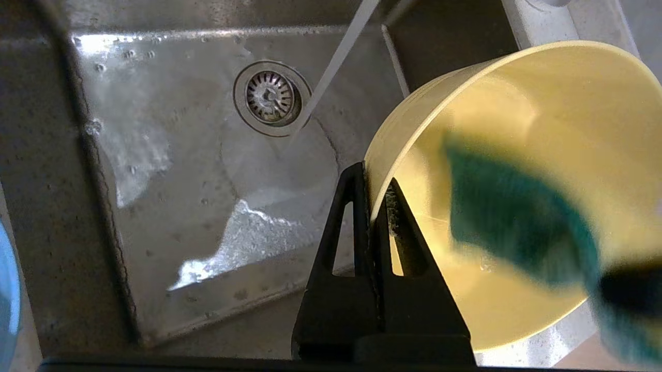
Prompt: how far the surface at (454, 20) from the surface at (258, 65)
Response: 28 cm

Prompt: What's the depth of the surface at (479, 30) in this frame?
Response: 44 cm

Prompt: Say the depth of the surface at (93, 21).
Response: 39 cm

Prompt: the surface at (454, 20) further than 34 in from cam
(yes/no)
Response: No

